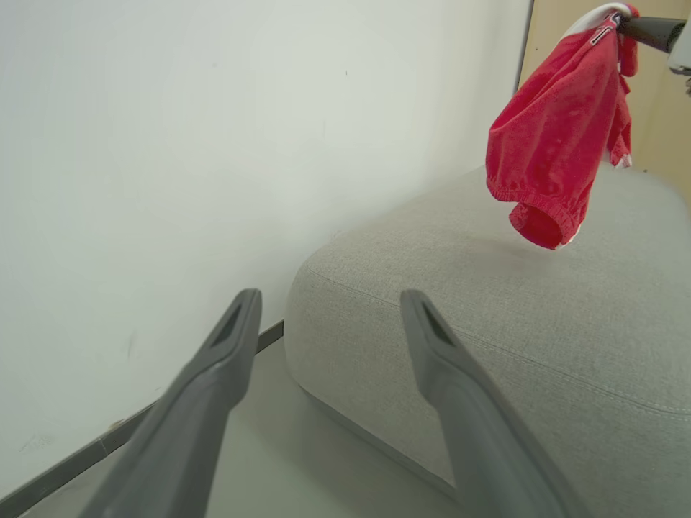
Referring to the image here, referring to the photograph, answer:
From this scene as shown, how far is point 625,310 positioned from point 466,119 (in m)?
1.185

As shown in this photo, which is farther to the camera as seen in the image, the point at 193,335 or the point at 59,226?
the point at 193,335

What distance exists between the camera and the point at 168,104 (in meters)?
0.541

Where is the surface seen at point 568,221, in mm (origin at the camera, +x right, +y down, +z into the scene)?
(260, -43, 409)

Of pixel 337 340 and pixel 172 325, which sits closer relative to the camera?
pixel 337 340

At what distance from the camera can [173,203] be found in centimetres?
59.0

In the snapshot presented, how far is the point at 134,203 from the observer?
21.35 inches

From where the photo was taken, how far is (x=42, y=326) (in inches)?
18.97

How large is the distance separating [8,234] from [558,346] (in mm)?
675

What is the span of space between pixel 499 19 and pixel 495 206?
3.828 ft

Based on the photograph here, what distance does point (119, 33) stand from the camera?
1.530 feet

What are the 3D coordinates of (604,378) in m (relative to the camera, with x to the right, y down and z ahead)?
(0.253, 0.117, 0.333)

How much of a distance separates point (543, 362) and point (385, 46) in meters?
0.847

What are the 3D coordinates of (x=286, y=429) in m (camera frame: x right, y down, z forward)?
(-0.115, 0.337, 0.668)

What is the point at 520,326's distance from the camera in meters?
0.387

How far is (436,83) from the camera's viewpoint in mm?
1146

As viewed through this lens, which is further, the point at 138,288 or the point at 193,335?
the point at 193,335

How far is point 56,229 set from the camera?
0.470 metres

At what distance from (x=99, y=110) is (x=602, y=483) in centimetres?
74.4

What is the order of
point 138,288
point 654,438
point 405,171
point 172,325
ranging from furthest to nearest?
point 405,171 > point 172,325 > point 138,288 > point 654,438

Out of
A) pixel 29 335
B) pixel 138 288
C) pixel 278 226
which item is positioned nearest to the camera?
pixel 29 335

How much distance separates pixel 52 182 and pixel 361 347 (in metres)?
0.475

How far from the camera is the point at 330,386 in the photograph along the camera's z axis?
1.799 feet
